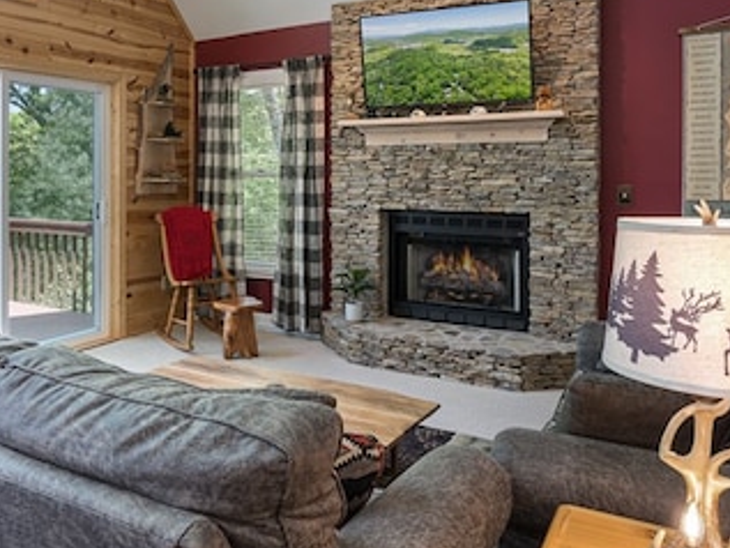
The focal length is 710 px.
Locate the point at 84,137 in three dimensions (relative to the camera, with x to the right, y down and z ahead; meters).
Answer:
(-2.10, -1.02, 4.98)

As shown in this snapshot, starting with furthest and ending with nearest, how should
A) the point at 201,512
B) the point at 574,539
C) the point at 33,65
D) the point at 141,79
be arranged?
1. the point at 141,79
2. the point at 33,65
3. the point at 574,539
4. the point at 201,512

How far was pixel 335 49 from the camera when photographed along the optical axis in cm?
527

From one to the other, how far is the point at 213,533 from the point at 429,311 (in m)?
4.44

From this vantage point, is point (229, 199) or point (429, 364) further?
point (229, 199)

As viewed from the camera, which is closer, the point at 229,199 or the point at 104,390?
the point at 104,390

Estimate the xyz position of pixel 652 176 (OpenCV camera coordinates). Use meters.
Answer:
(1.76, -0.63, 4.63)

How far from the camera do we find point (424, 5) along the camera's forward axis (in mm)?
4934

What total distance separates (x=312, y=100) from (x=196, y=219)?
4.28 feet

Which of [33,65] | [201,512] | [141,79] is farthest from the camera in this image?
[141,79]

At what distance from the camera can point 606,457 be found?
186 cm

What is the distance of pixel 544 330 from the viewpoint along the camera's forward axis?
4.90m

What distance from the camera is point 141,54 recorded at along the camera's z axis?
17.3ft

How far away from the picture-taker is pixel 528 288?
4978 mm

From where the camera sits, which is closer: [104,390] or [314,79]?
[104,390]

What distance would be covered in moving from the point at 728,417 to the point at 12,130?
13.8ft

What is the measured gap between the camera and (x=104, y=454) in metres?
1.07

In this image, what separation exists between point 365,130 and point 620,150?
5.69 feet

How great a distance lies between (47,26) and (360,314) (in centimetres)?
299

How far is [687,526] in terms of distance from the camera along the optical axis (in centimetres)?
133

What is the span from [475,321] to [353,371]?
100 cm

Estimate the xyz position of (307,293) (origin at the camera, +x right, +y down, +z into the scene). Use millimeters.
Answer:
(-480, 139, 5648)

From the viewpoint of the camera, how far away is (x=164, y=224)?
5.16 m
